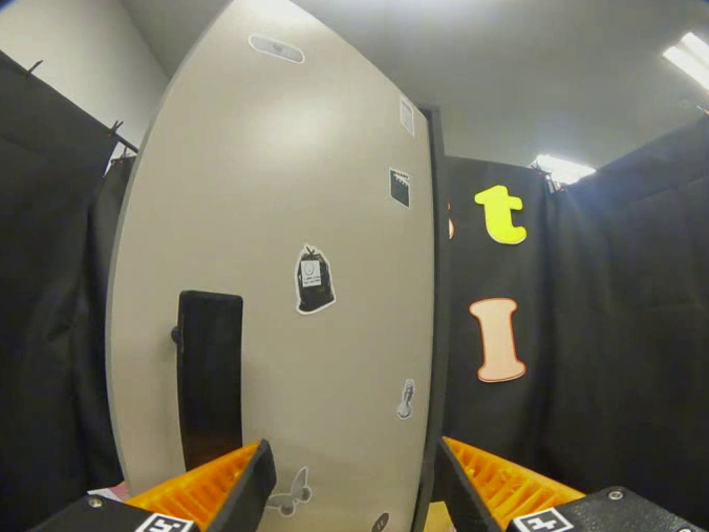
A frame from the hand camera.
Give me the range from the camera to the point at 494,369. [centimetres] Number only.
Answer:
87.8
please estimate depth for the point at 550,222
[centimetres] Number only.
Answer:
109.9
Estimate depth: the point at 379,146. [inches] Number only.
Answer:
12.5
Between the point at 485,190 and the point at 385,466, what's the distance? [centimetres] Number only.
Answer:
114.4
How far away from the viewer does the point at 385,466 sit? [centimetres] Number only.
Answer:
26.8
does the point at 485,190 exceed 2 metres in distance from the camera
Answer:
Nope
